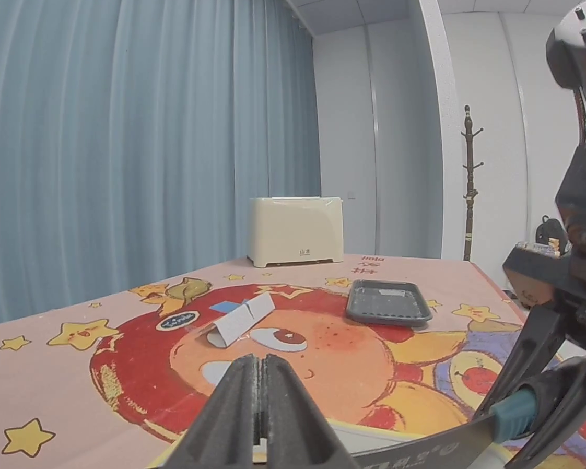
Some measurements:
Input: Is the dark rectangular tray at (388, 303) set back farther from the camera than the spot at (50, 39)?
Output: no
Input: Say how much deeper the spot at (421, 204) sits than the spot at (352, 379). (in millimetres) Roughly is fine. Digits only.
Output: 2294
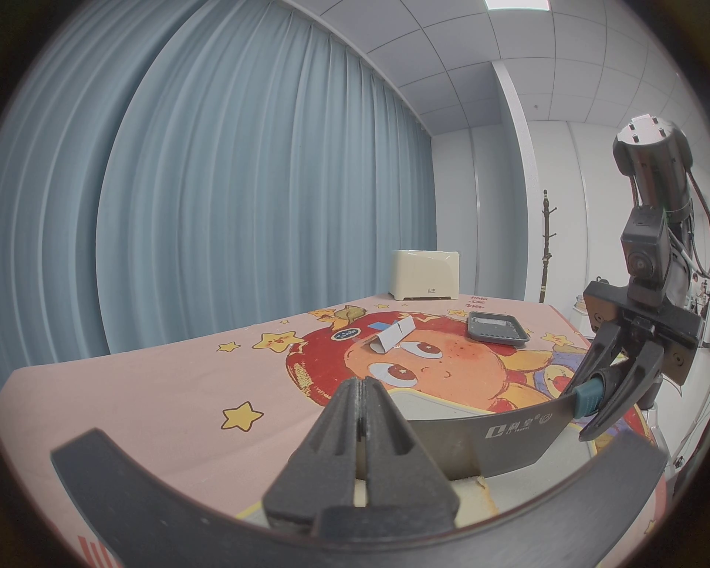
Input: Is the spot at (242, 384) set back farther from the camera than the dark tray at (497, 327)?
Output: no
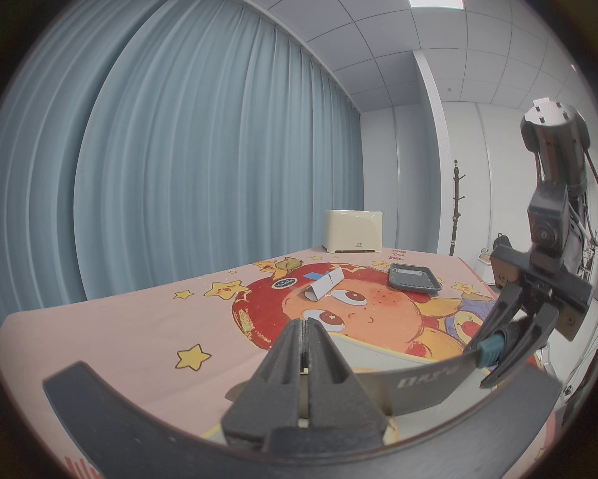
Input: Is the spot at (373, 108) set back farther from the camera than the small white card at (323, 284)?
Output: yes
